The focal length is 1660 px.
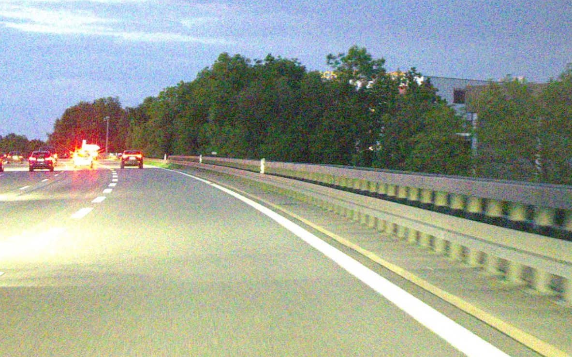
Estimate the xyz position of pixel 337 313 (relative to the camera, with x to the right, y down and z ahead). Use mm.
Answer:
(464, 1209, 14937)

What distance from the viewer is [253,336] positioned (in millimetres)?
13205

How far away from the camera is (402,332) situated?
44.0 ft

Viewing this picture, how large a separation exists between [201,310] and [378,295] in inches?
91.0

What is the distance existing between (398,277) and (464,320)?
4.53m

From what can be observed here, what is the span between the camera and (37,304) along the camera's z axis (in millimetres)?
15907

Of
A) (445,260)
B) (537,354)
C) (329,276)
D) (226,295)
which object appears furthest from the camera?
(445,260)

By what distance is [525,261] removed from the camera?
58.7 ft

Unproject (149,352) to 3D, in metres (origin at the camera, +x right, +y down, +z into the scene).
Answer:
(-1.00, 1.27, 12.08)

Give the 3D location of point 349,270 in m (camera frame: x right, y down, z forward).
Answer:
(0.75, 1.09, 19.81)

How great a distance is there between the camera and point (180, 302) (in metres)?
16.1

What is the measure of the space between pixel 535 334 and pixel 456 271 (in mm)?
5810

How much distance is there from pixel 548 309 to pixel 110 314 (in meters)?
3.85

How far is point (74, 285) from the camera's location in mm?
17961

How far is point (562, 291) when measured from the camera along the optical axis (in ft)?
53.6

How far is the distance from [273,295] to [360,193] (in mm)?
15807

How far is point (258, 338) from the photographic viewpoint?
1299 centimetres

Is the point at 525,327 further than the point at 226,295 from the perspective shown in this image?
No

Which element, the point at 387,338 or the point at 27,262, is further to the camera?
the point at 27,262

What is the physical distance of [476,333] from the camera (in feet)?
43.8

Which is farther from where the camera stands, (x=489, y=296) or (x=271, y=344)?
(x=489, y=296)

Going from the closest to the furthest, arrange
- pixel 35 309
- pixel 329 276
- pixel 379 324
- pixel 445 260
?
pixel 379 324 → pixel 35 309 → pixel 329 276 → pixel 445 260

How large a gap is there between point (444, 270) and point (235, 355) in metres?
7.07
